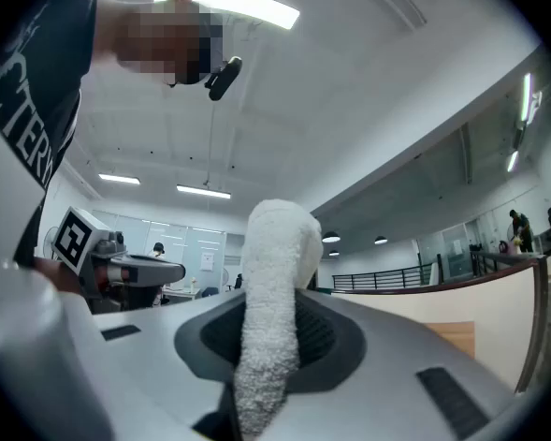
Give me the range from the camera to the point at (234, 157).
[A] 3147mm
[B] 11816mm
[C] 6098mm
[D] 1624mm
A
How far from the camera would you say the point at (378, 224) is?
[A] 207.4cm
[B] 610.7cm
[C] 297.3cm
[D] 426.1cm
B
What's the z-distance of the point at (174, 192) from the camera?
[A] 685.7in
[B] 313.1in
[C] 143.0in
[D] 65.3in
C
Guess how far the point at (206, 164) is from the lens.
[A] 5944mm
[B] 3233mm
B
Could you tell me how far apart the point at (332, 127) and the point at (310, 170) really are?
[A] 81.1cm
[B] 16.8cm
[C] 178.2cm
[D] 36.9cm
A
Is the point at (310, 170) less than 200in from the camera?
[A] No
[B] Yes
B
